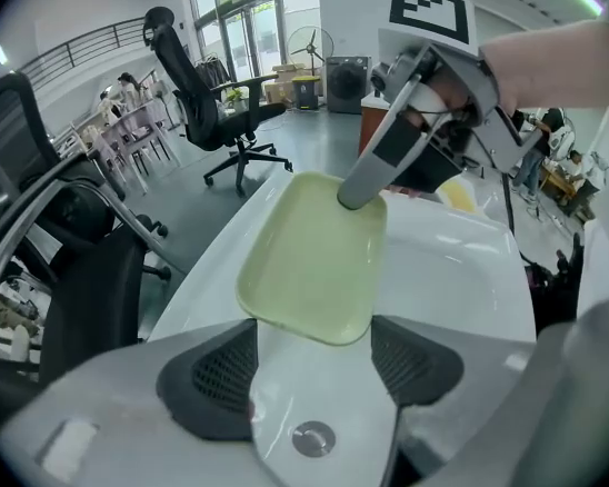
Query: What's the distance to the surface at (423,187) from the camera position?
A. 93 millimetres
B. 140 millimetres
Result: B. 140 millimetres
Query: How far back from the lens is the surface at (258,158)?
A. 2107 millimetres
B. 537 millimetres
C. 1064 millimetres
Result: C. 1064 millimetres
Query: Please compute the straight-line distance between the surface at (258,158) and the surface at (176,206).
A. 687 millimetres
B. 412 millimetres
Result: A. 687 millimetres
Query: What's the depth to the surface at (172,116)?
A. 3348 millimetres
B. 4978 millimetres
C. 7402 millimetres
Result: A. 3348 millimetres
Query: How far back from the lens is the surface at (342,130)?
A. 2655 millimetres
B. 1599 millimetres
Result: B. 1599 millimetres
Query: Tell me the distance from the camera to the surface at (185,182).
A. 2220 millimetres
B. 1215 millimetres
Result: B. 1215 millimetres
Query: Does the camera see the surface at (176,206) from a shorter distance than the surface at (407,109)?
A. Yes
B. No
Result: B. No
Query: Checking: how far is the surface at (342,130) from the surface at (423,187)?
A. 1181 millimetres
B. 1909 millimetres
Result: B. 1909 millimetres
